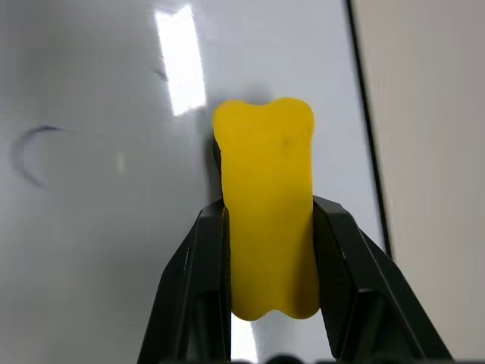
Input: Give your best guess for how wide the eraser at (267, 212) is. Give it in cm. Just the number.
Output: 2.5
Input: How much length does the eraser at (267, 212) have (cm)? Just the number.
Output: 6.1
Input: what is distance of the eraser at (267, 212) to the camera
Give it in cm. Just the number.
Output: 8.7
